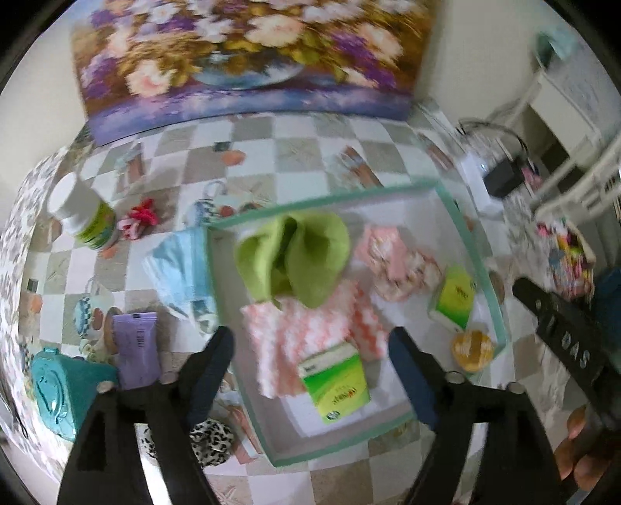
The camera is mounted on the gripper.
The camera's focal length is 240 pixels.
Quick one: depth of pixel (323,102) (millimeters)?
322
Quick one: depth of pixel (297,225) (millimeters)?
166
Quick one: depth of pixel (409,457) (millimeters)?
180
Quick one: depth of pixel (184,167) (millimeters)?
269
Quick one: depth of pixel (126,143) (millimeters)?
281
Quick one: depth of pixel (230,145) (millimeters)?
287
